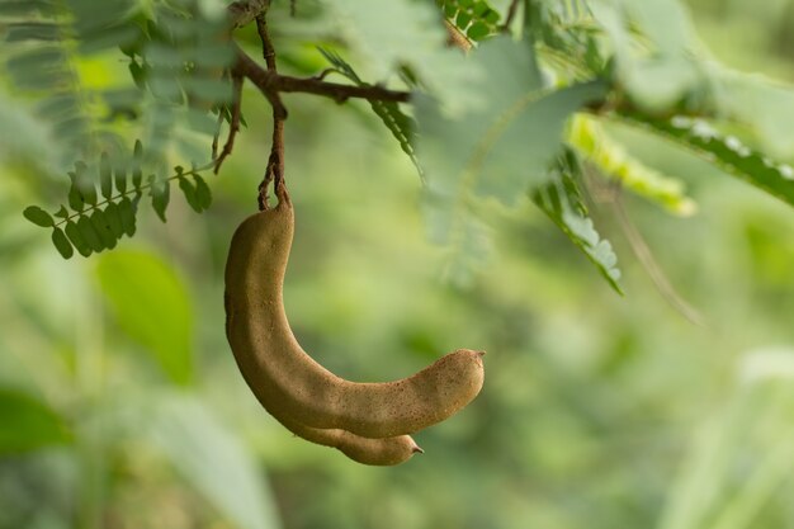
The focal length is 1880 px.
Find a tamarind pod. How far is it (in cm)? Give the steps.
Position in the image: (301, 371)
Endpoints: (227, 277), (425, 426)
Apparent size = √((425 − 227)² + (426 − 277)²) = 248 px
True size ≈ 8.5 cm
Depth = focal length × true size / apparent size = 1880 × 8.5 / 248 = 64.4 cm
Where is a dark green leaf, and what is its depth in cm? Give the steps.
Position in the image: (576, 217)
Endpoints: (552, 171), (618, 292)
Apparent size = √((618 − 552)² + (292 − 171)²) = 138 px
True size ≈ 4.9 cm
Depth = focal length × true size / apparent size = 1880 × 4.9 / 138 = 66.8 cm
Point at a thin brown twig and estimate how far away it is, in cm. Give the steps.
Position in the image: (277, 122)
Endpoints: (261, 15), (266, 208)
Apparent size = √((266 − 261)² + (208 − 15)²) = 193 px
True size ≈ 6.7 cm
Depth = focal length × true size / apparent size = 1880 × 6.7 / 193 = 65.3 cm
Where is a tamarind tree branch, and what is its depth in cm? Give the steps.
Position in the image: (312, 84)
Endpoints: (235, 69), (407, 100)
Apparent size = √((407 − 235)² + (100 − 69)²) = 175 px
True size ≈ 6.2 cm
Depth = focal length × true size / apparent size = 1880 × 6.2 / 175 = 66.6 cm
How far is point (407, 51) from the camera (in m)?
0.546
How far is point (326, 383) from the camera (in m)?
0.640
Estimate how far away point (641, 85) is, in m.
0.570
